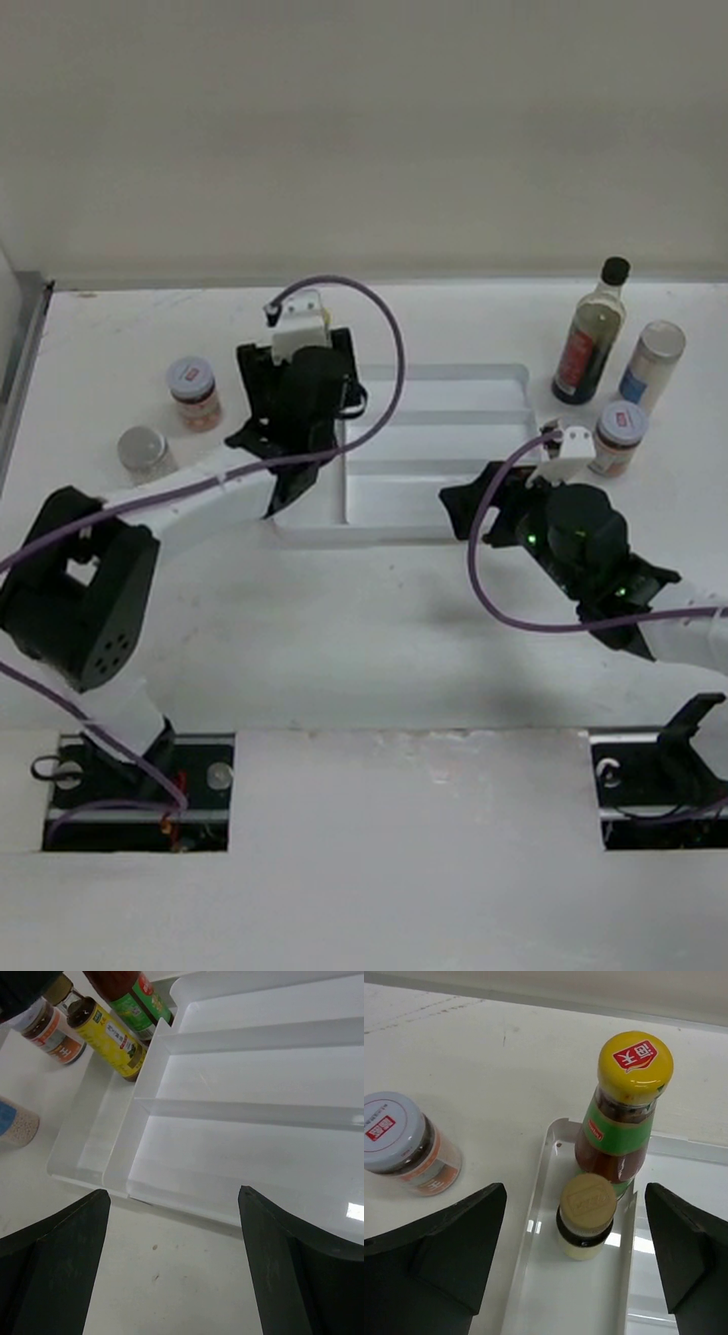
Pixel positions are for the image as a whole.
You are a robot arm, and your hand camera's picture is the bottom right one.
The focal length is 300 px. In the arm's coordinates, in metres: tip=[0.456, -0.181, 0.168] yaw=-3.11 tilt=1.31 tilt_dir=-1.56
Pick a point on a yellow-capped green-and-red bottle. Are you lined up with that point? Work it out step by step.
Yellow-capped green-and-red bottle: pixel (623, 1116)
Going straight down, the gripper lands at: (574, 1189)
Offset right in the image ≈ 0.023 m
Offset up in the image ≈ 0.032 m
Image right, in the arm's axes = (cos(yaw), sin(yaw)) = (cos(-3.11), sin(-3.11)) = (-1.000, -0.032)
Image up, in the arm's axes = (-sin(yaw), cos(yaw)) = (0.032, -1.000)
Move = offset right × image right + offset up × image up = 0.023 × (-1.000, -0.032) + 0.032 × (0.032, -1.000) = (-0.022, -0.033) m
Target = tip + move = (0.456, -0.181) + (-0.022, -0.033) = (0.434, -0.214) m
Distance to move = √((-0.022)² + (-0.033)²) = 0.040 m
Lined up (within 0.02 m)? 0.040 ≥ 0.02, so no
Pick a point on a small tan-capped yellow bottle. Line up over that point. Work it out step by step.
Small tan-capped yellow bottle: pixel (586, 1217)
Going straight down, the gripper lands at: (574, 1189)
Offset right in the image ≈ 0.006 m
Offset up in the image ≈ -0.015 m
Image right, in the arm's axes = (cos(yaw), sin(yaw)) = (cos(-3.11), sin(-3.11)) = (-1.000, -0.032)
Image up, in the arm's axes = (-sin(yaw), cos(yaw)) = (0.032, -1.000)
Move = offset right × image right + offset up × image up = 0.006 × (-1.000, -0.032) + (-0.015) × (0.032, -1.000) = (-0.006, 0.015) m
Target = tip + move = (0.456, -0.181) + (-0.006, 0.015) = (0.450, -0.166) m
Distance to move = √((-0.006)² + 0.015²) = 0.016 m
Lined up before the move (within 0.02 m)? 0.016 < 0.02, so yes
